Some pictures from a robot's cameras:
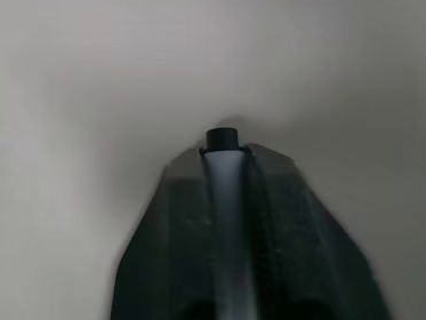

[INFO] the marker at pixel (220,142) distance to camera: 9.9 centimeters.
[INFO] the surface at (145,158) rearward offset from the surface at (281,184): 3.5 centimeters.
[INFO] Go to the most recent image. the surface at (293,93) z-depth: 11.3 centimeters.
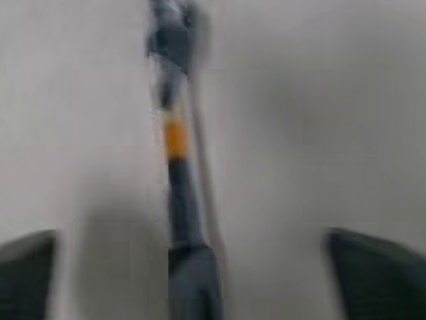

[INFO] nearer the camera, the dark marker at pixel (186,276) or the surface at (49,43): The dark marker at pixel (186,276).
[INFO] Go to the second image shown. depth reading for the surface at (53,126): 13.2 centimeters.
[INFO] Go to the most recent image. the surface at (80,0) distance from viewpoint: 15.1 centimeters.
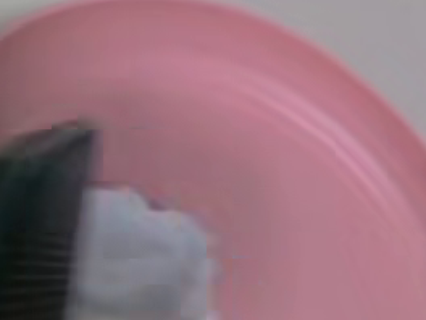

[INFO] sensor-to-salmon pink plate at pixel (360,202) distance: 24.3 centimeters.
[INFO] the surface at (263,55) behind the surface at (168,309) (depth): 6.7 centimeters.
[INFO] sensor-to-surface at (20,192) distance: 7.3 centimeters.
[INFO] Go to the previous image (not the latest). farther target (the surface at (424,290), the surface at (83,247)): The surface at (83,247).
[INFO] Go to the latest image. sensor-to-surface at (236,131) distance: 23.0 centimeters.
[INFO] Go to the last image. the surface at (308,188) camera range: 23.5 centimeters.
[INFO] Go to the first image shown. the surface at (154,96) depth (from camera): 11.2 centimeters.
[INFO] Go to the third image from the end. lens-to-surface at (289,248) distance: 6.5 centimeters.
